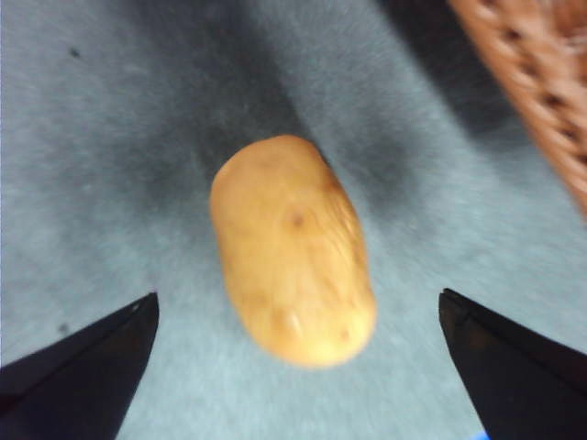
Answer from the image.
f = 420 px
Determine whether the potato at (x=292, y=249) or pixel (x=528, y=286) is closer to the camera.
the potato at (x=292, y=249)
Determine whether pixel (x=265, y=344) or pixel (x=185, y=300) is closer to the camera.
pixel (x=265, y=344)
Tell me how far it is between the potato at (x=292, y=249) and pixel (x=146, y=75). Measure in inches.
4.3 inches
Could you estimate how far pixel (x=563, y=245) is from the camera? Measure in inches.
8.2 inches
Where along the depth axis is pixel (x=372, y=156), counting from the camera? Measure in inches.
7.8 inches
